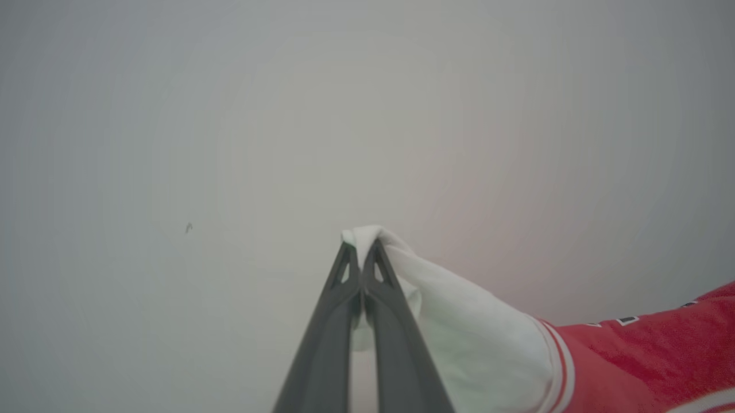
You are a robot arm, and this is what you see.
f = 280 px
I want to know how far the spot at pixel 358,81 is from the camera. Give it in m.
It's roughly 0.302 m from the lens.
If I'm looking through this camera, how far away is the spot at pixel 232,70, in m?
The spot at pixel 232,70 sits about 0.282 m away.
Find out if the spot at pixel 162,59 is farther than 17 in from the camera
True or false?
False
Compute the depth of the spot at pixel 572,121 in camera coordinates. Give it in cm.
I'd estimate 34.1 cm.
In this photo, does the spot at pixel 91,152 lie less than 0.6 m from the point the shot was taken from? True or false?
True
